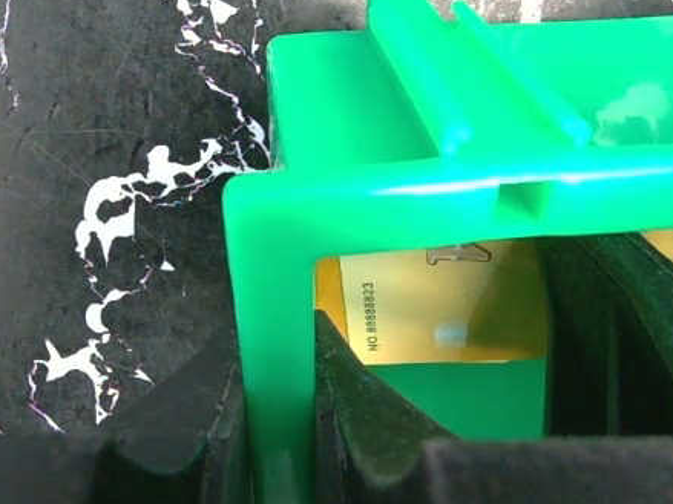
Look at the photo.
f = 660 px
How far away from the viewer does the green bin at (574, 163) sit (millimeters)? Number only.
79

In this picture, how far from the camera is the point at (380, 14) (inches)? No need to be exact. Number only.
5

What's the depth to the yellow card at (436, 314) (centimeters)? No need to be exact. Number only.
18

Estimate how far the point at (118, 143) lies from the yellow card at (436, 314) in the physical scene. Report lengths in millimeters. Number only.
100

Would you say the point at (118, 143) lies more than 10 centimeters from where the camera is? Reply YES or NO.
YES

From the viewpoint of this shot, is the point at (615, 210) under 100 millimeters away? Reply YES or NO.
YES

